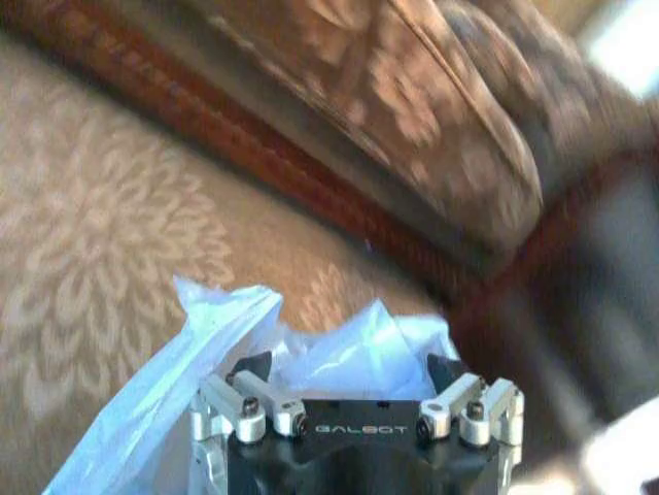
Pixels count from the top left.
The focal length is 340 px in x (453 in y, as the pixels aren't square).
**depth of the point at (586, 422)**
0.397 m.

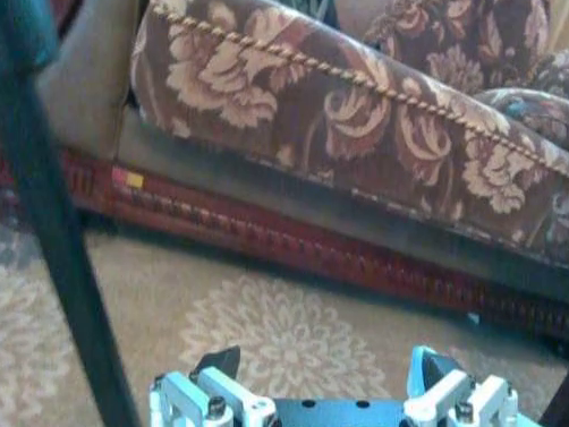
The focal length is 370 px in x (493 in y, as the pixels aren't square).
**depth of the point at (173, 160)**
0.758 m.

